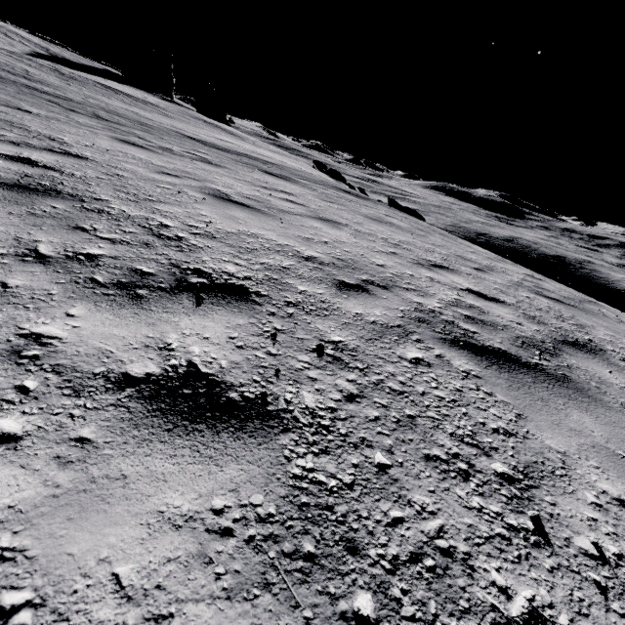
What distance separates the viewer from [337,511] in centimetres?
107

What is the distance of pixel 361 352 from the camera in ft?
6.64

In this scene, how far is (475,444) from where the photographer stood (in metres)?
1.56

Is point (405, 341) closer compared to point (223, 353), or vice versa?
point (223, 353)

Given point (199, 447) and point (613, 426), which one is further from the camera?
point (613, 426)

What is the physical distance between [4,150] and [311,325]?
14.3ft

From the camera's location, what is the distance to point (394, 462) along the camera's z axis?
4.33 ft

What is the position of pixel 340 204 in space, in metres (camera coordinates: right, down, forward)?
(0.75, -2.90, 8.40)

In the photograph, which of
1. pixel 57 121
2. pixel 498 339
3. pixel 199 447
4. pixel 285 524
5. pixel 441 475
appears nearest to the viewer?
pixel 285 524

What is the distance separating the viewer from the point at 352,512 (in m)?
1.08

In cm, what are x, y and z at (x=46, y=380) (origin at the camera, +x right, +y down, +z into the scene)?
(-101, 26, 118)

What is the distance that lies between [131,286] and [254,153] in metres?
16.9

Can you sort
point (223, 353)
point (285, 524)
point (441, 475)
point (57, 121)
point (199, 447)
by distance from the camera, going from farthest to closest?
point (57, 121)
point (223, 353)
point (441, 475)
point (199, 447)
point (285, 524)

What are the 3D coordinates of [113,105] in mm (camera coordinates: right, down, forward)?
(-10100, -10498, 15883)

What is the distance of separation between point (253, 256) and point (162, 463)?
7.26 ft

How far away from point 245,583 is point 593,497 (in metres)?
1.65

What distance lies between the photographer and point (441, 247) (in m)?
7.06

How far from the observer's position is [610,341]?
4148 mm

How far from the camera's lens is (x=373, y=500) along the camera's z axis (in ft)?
3.74

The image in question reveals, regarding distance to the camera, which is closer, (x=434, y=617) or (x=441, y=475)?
(x=434, y=617)

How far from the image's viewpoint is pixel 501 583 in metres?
1.01

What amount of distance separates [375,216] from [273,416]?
7923 millimetres

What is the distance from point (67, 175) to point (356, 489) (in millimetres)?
4376
